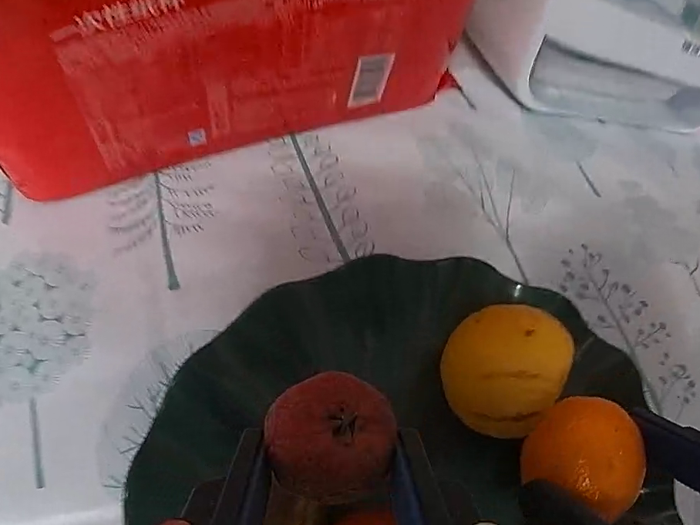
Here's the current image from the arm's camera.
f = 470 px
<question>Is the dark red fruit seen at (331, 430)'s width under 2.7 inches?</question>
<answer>yes</answer>
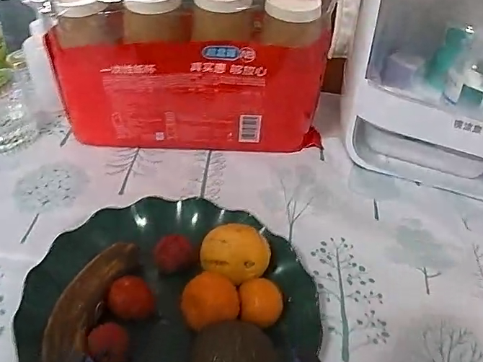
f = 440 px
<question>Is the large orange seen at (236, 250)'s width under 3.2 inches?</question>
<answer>yes</answer>
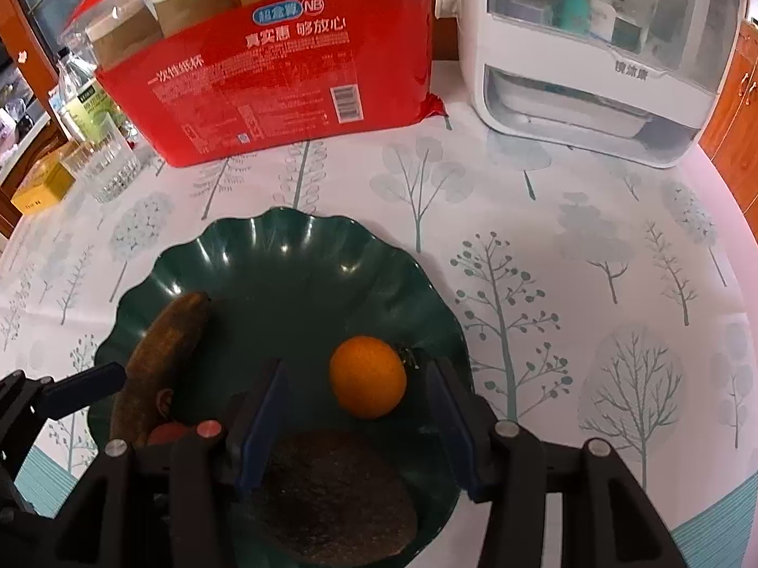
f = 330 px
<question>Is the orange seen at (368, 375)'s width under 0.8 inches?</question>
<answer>no</answer>
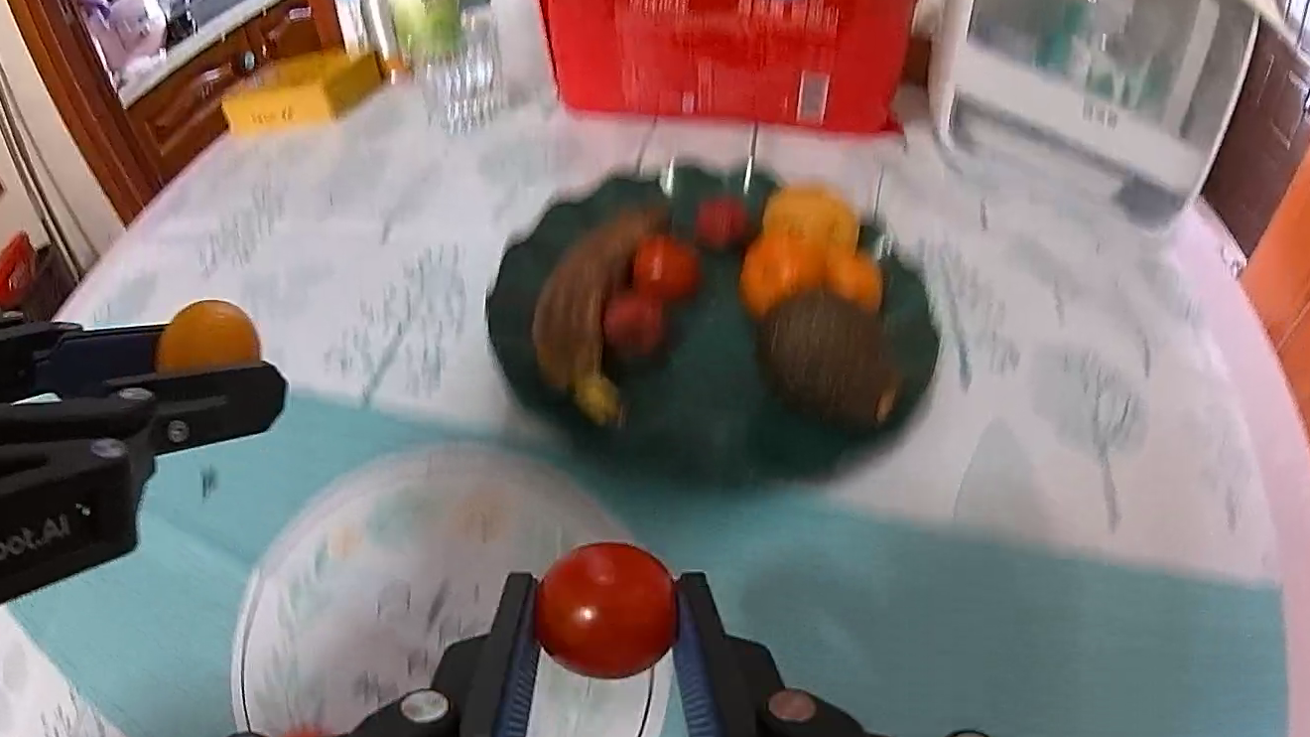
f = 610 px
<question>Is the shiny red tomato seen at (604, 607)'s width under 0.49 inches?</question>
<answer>no</answer>
